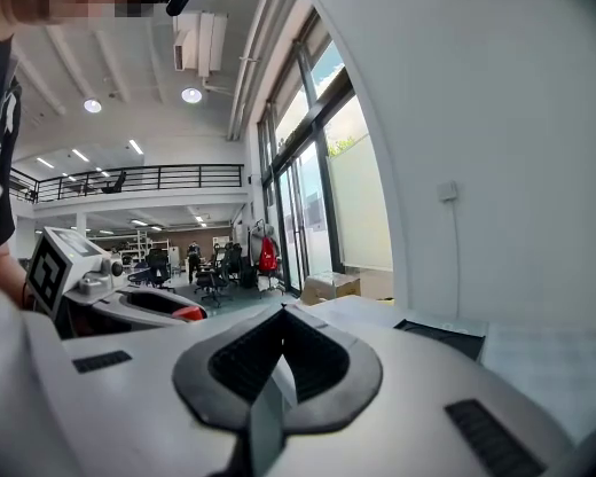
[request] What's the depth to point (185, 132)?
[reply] 4.31 metres, roughly.
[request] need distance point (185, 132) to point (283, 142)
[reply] It comes to 4.07 metres.
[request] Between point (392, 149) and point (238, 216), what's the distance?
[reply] The distance is about 5.38 metres.
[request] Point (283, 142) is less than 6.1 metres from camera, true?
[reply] yes
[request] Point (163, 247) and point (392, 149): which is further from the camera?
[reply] Point (163, 247) is more distant.
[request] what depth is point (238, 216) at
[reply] Roughly 5.63 metres from the viewpoint.
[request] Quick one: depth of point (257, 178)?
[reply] That's 4.32 metres.
